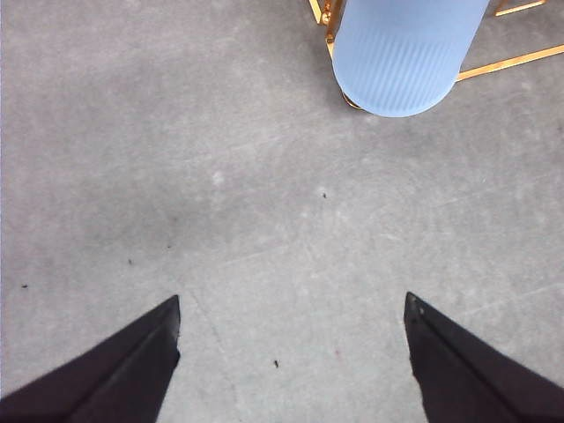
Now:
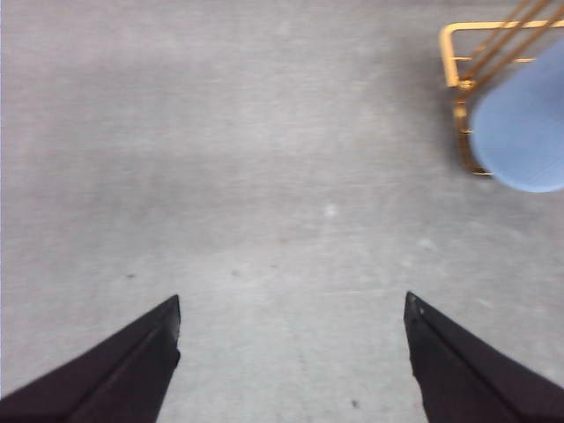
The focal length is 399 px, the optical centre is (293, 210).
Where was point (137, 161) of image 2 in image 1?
[5, 172]
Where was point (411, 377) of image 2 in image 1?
[328, 324]
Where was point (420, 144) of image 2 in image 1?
[298, 91]
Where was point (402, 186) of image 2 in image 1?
[287, 137]
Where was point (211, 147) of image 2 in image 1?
[79, 140]
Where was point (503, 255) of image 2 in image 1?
[401, 184]
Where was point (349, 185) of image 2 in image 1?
[232, 148]
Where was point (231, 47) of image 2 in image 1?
[80, 31]
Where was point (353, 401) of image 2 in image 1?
[275, 361]
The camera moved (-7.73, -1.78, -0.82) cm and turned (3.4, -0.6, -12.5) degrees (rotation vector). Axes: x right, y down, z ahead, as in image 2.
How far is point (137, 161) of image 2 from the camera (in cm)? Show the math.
Same point in image 1: (5, 172)
Lens distortion: small
Without the rotation = (5, 172) rotated by (-3.4, 0.6, 12.5) degrees = (26, 136)
Parallax in x = 26 − 137 = -111 px
Pixels from centre = 26 − 293 = -267 px
Depth = (focal length × move right − pixels from centre × move ahead) / parallax = (399 × (-7.73) − (-267) × (-0.82)) / (-111) = (-3084.27 − 218.94) / (-111) = -3303.21 / (-111) = 29.8 cm
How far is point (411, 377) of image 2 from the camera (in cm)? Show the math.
Same point in image 1: (328, 324)
Lens distortion: small
Without the rotation = (328, 324) rotated by (-3.4, 0.6, 12.5) degrees = (304, 355)
Parallax in x = 304 − 411 = -107 px
Pixels from centre = 304 − 293 = 11 px
Depth = (focal length × move right − pixels from centre × move ahead) / parallax = (399 × (-7.73) − 11 × (-0.82)) / (-107) = (-3084.27 − (-9.02)) / (-107) = -3075.25 / (-107) = 28.7 cm
